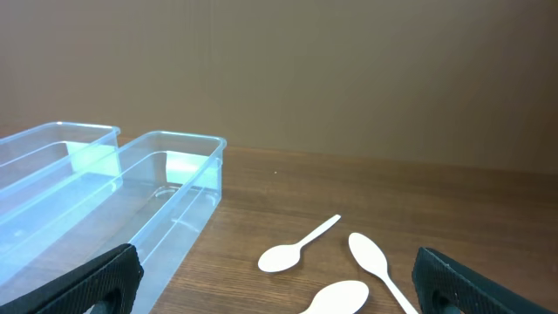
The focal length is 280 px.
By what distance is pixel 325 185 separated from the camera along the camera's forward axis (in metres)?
0.510

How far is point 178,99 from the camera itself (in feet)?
2.036

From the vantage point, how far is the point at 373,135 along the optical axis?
0.604 m

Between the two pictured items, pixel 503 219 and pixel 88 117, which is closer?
pixel 503 219

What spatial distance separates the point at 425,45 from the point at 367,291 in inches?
17.63

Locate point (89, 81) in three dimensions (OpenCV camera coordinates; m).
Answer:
(-0.417, -0.166, 0.625)

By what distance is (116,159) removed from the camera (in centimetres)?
37.1

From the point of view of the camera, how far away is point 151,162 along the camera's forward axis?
0.445m

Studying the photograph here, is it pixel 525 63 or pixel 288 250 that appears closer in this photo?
pixel 288 250

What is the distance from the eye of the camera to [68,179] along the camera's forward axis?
0.319 m

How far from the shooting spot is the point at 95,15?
0.560m

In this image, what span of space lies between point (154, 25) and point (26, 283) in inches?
18.54

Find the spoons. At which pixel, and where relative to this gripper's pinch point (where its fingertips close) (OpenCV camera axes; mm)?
(296, 247), offset (26, 81, 263)

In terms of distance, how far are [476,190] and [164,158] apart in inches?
22.01

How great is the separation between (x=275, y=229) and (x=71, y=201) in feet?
0.830

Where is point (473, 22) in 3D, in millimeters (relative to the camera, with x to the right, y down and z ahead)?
(347, -235, 492)

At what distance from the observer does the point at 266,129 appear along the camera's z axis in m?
0.628

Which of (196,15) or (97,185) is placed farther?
(196,15)
